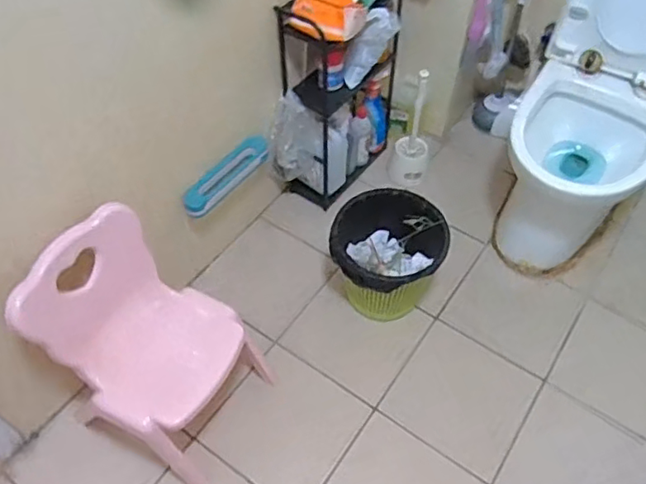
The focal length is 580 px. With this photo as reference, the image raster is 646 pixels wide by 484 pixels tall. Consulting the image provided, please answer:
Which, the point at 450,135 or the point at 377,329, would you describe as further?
the point at 450,135

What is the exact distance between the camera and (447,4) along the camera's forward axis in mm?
1609

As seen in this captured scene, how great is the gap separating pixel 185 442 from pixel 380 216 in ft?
2.525

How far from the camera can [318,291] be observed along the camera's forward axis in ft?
5.106

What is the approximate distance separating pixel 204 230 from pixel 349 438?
632 mm

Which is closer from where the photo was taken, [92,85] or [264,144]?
[92,85]

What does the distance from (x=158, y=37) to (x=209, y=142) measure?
0.297 meters

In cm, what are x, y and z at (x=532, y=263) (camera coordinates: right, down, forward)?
(58.9, 5.9, 163.3)

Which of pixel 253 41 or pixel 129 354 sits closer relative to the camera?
pixel 129 354

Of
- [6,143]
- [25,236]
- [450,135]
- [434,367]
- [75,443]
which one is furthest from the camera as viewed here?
[450,135]

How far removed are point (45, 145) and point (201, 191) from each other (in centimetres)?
39.7

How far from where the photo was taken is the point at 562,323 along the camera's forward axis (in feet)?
5.091

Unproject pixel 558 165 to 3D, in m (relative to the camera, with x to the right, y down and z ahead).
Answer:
(0.671, -0.218, 1.660)

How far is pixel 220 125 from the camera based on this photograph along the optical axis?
1450 millimetres

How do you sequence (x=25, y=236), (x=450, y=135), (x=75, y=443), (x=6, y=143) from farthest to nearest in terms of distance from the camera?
1. (x=450, y=135)
2. (x=75, y=443)
3. (x=25, y=236)
4. (x=6, y=143)

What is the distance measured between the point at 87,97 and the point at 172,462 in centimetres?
75.0

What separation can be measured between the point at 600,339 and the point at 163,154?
1.200m

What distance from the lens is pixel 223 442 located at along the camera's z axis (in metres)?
1.331

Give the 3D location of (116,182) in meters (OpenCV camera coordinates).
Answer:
(-0.440, -0.128, 1.241)

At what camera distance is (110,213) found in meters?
1.139

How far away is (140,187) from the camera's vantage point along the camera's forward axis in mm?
1304

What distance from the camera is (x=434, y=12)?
1628 millimetres

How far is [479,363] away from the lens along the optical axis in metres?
1.509
